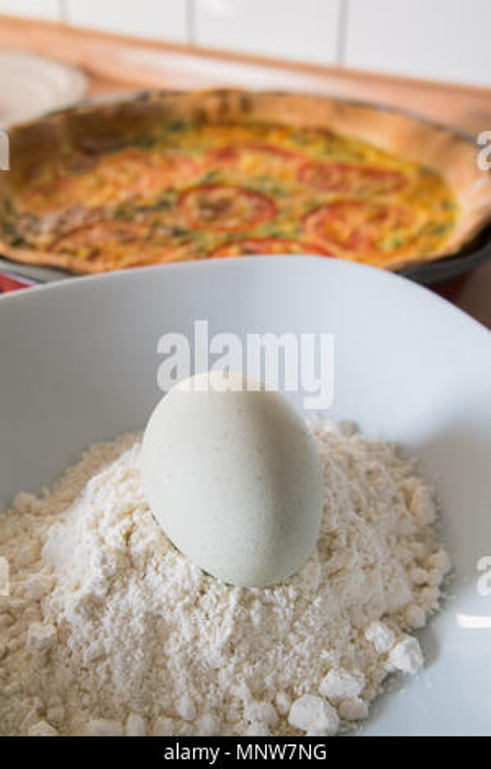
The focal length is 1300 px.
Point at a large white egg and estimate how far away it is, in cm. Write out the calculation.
Position in the image: (233, 478)
Endpoints: (189, 380), (279, 581)
Apparent size = sqrt((279 - 189)^2 + (581 - 380)^2) = 220 px
Real size: about 6.4 cm
Distance = focal length * real size / apparent size = 1300 * 6.4 / 220 = 37.8 cm
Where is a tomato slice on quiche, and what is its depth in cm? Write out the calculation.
Position in the image: (360, 228)
Endpoints: (303, 224), (413, 229)
Apparent size = sqrt((413 - 303)^2 + (229 - 224)^2) = 110 px
Real size: about 5.1 cm
Distance = focal length * real size / apparent size = 1300 * 5.1 / 110 = 60.3 cm
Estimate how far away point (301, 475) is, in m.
0.377
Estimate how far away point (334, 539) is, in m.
0.389
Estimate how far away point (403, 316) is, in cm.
43.0
